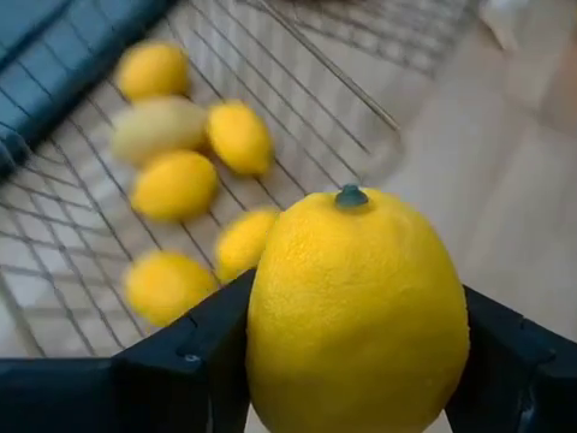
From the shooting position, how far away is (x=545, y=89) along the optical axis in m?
0.367

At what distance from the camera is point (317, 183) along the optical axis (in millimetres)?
350

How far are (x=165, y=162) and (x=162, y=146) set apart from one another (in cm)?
2.3

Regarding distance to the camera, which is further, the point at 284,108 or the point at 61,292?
the point at 284,108

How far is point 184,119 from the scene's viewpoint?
32.5 cm

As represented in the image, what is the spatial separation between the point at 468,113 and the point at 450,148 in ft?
0.145

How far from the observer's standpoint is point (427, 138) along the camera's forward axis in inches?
14.08

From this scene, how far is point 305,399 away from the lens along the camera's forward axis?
69 mm

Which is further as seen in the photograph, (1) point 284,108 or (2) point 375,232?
(1) point 284,108

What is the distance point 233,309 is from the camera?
78mm

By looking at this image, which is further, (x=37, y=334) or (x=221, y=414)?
(x=37, y=334)

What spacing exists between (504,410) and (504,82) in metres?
0.394

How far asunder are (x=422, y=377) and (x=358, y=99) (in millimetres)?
345

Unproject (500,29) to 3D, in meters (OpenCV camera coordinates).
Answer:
(0.214, -0.189, 0.381)

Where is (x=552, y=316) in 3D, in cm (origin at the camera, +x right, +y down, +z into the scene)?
(20.7, 7.9, 29.2)

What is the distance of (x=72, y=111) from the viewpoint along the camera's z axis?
1.309ft

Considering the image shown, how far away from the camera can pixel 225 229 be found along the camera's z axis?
340 millimetres

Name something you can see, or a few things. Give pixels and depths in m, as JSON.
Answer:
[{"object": "yellow lemon", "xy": [360, 313], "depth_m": 0.065}]
